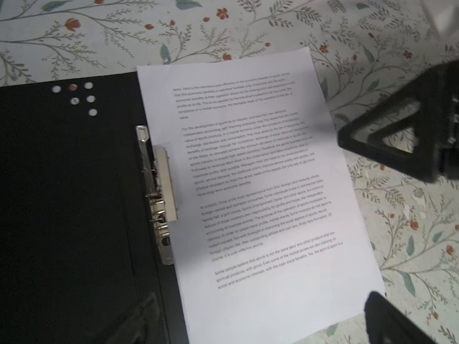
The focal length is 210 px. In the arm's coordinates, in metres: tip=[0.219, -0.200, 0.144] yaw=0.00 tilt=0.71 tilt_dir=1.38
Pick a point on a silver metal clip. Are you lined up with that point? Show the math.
Silver metal clip: pixel (158, 191)
Spot straight below the gripper: (237, 266)
Offset right in the picture: about -0.081 m
Offset up in the picture: about 0.069 m
Picture right, in the arm's axes = (cos(yaw), sin(yaw)) = (cos(0.00), sin(0.00)) = (1.000, 0.000)
Picture up, in the arm's axes = (-sin(yaw), cos(yaw)) = (0.000, 1.000)
Move = offset right * picture right + offset up * picture up = -0.081 * (1.000, 0.000) + 0.069 * (0.000, 1.000) = (-0.081, 0.069) m
New position = tip + move = (0.219, -0.200) + (-0.081, 0.069) = (0.138, -0.131) m
Length of the move = sqrt((-0.081)^2 + 0.069^2) = 0.106 m
Lined up (within 0.02 m)? 0.106 >= 0.02, so no
